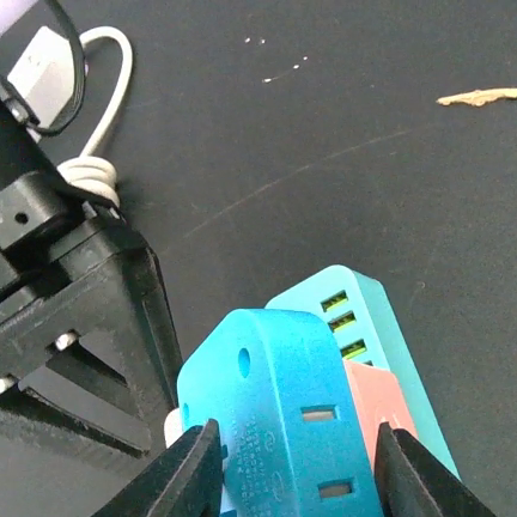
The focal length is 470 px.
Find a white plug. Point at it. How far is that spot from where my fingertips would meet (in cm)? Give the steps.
Where the fingertips would meet: at (298, 453), depth ≈ 9.6 cm
White plug: at (43, 72), depth ≈ 38.9 cm
Forward = object depth - fingertip depth = 38.9 - 9.6 = 29.3 cm
Right of the fingertips ≈ -21.1 cm
Down from the fingertips ≈ -21.6 cm
Straight-line distance = sqrt(forward^2 + right^2 + down^2) = sqrt(29.3^2 + (-21.1)^2 + (-21.6)^2) = 42.1 cm
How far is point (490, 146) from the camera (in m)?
0.202
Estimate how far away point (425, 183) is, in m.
0.214
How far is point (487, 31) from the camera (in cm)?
21.3
